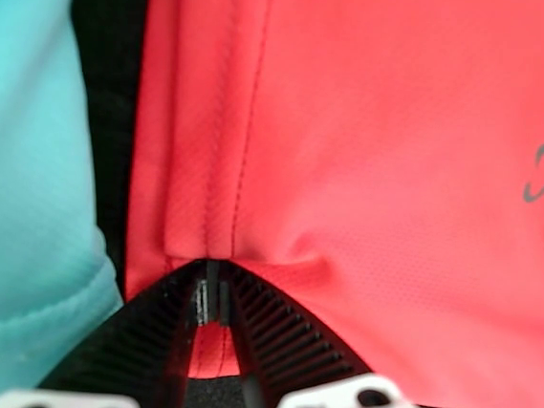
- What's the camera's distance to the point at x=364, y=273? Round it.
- around 15 centimetres
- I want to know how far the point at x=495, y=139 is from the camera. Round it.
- around 15 centimetres
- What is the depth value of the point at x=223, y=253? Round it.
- around 13 centimetres
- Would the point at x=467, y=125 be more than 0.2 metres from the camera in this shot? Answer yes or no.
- no
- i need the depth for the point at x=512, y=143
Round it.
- around 16 centimetres
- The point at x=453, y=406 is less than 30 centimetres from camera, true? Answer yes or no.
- yes
